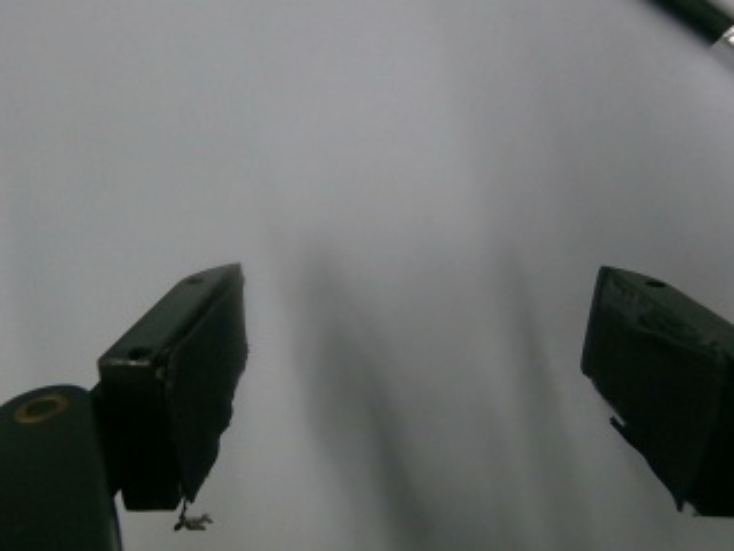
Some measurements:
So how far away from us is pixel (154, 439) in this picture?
6.7 centimeters from the camera.
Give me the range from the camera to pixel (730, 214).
The camera is 12.2 centimeters from pixel (730, 214).
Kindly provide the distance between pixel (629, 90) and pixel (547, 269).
Approximately 5.2 centimeters.
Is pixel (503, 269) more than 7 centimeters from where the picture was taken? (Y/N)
Y.
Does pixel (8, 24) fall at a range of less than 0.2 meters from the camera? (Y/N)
Y.
